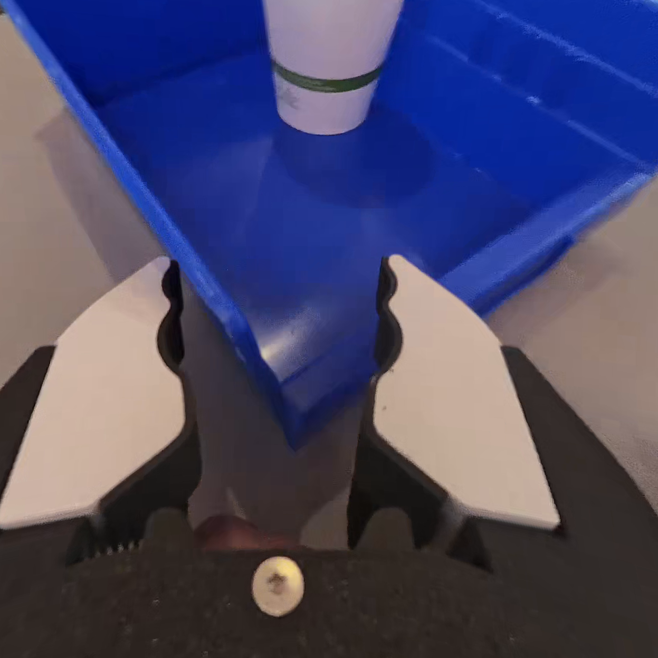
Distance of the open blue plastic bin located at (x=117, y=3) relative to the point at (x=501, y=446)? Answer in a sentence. A string stretched from the point at (x=501, y=446) to the open blue plastic bin located at (x=117, y=3) would measure 31.8 cm.
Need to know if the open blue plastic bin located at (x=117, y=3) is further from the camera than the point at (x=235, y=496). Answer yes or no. yes
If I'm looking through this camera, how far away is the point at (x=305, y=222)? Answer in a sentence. Measured from the camera, the point at (x=305, y=222) is 23.3 cm away.
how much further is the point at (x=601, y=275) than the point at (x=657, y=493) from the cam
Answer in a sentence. The depth offset of the point at (x=601, y=275) relative to the point at (x=657, y=493) is 4.9 cm.
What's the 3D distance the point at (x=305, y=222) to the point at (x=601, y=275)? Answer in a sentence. Taking depth into account, the point at (x=305, y=222) and the point at (x=601, y=275) are 15.7 cm apart.
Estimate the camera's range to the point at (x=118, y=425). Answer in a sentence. The image puts the point at (x=118, y=425) at a depth of 7.1 cm.
